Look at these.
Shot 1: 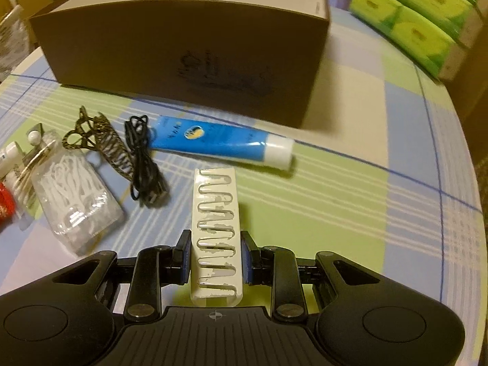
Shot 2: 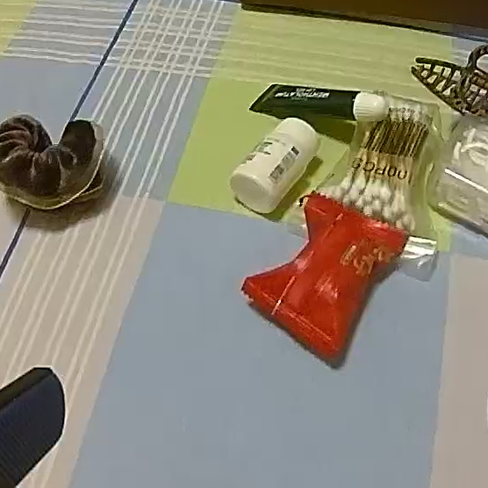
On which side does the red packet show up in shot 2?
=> right
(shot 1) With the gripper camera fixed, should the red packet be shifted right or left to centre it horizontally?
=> right
